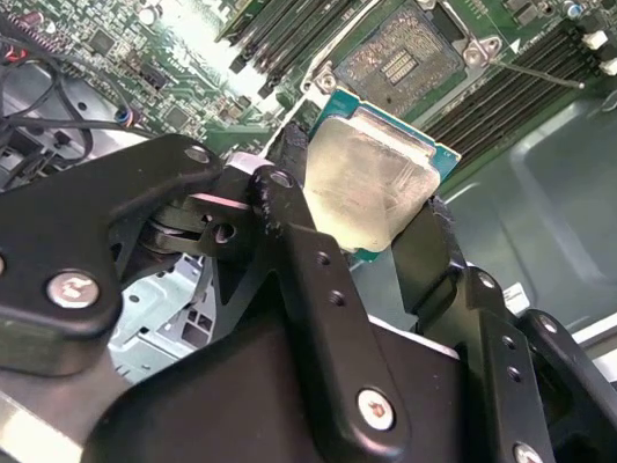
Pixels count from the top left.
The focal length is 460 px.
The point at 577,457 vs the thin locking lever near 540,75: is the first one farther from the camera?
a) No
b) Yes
a

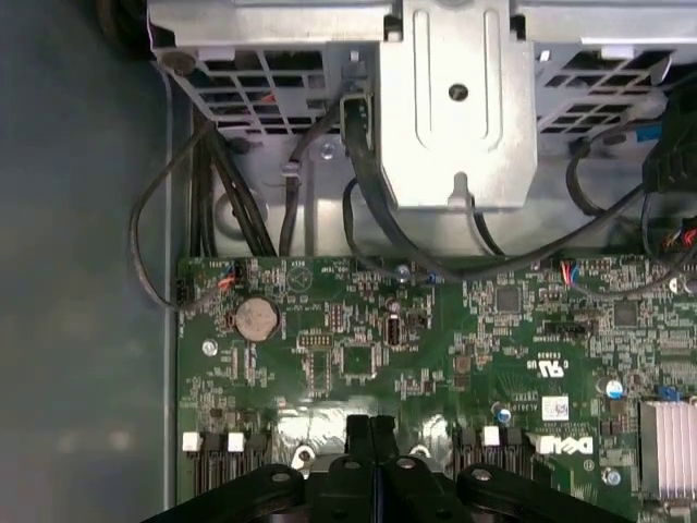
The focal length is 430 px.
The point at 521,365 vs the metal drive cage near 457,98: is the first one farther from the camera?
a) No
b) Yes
b

